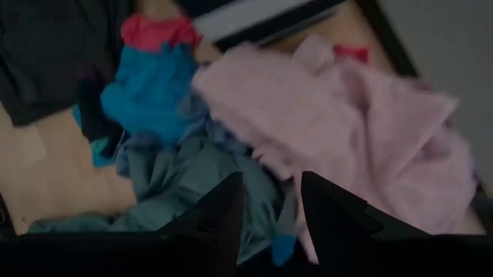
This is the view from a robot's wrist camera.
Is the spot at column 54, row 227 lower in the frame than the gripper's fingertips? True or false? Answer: True.
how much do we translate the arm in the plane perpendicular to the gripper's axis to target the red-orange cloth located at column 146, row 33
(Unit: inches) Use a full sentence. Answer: In its own frame, the gripper should go toward the red-orange cloth located at column 146, row 33 by 7.3 in left and 3.0 in up.
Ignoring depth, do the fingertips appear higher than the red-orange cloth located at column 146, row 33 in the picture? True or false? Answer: False.
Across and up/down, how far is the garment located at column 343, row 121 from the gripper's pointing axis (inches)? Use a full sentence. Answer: To line the gripper up with the garment located at column 343, row 121 in its own frame, it should move 4.3 in right and 1.4 in down.
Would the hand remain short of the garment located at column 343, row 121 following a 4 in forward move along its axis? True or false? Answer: true
